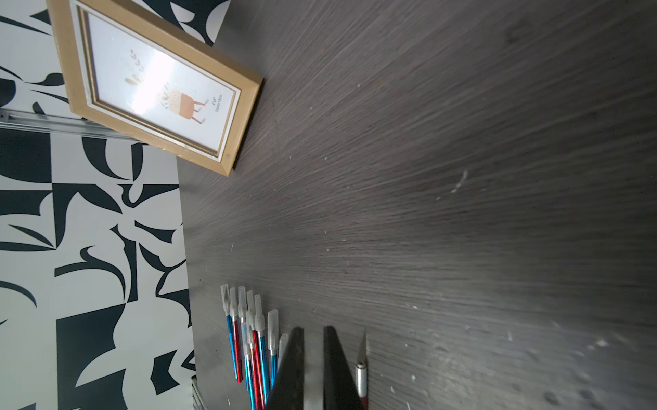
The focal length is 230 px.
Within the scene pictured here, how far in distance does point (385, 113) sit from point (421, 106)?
0.023 m

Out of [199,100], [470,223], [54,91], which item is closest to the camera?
[470,223]

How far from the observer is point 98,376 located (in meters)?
0.586

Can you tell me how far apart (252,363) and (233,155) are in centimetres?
26.9

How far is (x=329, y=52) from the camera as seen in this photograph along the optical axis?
0.181 meters

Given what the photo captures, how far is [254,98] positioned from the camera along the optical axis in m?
0.268

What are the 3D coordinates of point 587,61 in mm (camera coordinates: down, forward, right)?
(-48, 81, 95)

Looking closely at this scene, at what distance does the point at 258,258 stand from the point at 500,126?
0.287m

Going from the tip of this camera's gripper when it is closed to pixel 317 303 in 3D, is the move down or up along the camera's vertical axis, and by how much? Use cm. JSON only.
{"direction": "down", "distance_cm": 3.4}

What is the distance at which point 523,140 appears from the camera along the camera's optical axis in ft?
0.312

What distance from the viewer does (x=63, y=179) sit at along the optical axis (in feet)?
2.013

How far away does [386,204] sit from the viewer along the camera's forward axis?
149mm

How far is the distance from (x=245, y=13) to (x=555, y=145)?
35.1cm

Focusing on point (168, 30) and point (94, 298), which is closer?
point (168, 30)

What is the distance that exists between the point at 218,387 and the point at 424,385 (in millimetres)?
512

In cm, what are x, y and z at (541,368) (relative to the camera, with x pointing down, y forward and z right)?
(6.3, 9.5, 9.3)

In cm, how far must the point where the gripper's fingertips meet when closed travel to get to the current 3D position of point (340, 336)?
11.0

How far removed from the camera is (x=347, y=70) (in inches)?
6.59

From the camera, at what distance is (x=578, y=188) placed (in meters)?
0.084

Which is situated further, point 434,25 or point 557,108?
point 434,25

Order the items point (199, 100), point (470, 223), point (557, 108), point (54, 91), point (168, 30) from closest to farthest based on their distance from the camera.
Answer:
1. point (557, 108)
2. point (470, 223)
3. point (168, 30)
4. point (199, 100)
5. point (54, 91)

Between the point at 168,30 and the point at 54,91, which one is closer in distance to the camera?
the point at 168,30

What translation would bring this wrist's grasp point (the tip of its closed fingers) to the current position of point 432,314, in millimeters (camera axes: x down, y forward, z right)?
(7, 34, 64)

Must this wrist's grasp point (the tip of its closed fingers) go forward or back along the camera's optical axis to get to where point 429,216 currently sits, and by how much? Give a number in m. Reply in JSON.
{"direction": "forward", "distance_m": 0.032}

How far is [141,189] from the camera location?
70.7 centimetres

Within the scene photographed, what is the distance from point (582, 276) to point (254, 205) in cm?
29.7

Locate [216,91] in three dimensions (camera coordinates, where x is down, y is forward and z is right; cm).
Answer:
(-12.4, 26.5, -11.7)
